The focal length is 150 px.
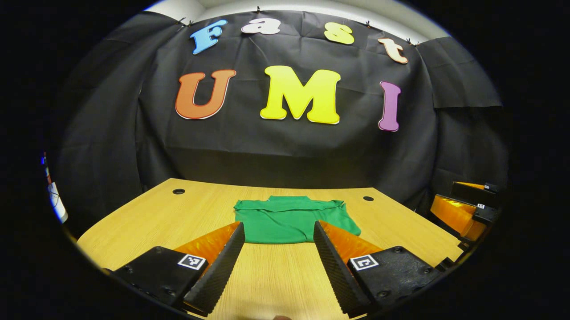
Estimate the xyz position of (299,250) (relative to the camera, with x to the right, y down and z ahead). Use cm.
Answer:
(3.7, 23.6, 27.6)

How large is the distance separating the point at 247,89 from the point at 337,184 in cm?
63.7

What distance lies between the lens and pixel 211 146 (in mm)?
551

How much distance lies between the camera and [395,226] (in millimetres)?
326

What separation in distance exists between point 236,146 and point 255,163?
11.7cm

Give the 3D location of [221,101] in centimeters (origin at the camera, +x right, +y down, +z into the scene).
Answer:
(-25.5, -28.8, 50.8)

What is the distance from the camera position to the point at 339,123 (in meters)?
0.565

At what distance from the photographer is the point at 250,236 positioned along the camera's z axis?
0.310 m

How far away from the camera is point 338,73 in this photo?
0.502 metres

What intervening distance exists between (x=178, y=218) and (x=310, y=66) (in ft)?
2.722

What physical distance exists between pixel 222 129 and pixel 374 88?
30.13 inches

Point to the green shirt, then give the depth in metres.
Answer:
(291, 218), 0.414 metres

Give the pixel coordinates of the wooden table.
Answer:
(147, 218)

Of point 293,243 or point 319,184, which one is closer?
point 293,243

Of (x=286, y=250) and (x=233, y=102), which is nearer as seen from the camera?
(x=286, y=250)

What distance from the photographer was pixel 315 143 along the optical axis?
1.912 ft

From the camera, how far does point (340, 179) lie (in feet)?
2.112

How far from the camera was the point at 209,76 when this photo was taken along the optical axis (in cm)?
46.9
